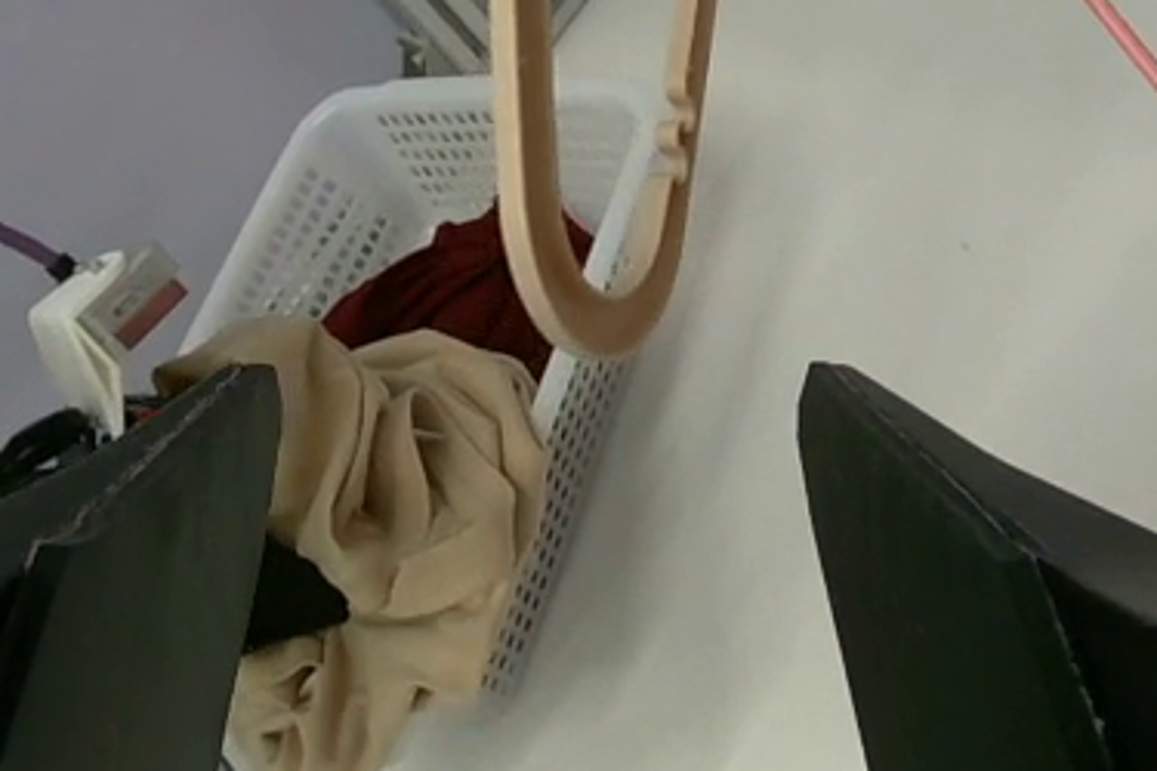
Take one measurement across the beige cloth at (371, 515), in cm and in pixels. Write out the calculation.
Real span: about 15.6 cm
Edges: (334, 341), (413, 712)
Span in pixels = sqrt((413 - 334)^2 + (712 - 341)^2) = 379 px
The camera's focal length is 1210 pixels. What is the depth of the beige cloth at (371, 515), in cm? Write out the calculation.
Distance from the camera = focal length * real span / span in pixels = 1210 * 15.6 / 379 = 49.8 cm
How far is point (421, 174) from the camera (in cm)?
75.8
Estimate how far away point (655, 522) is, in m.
0.595
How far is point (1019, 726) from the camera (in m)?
0.083
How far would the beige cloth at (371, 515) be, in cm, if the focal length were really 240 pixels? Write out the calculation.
Distance from the camera = focal length * real span / span in pixels = 240 * 15.6 / 379 = 9.9 cm
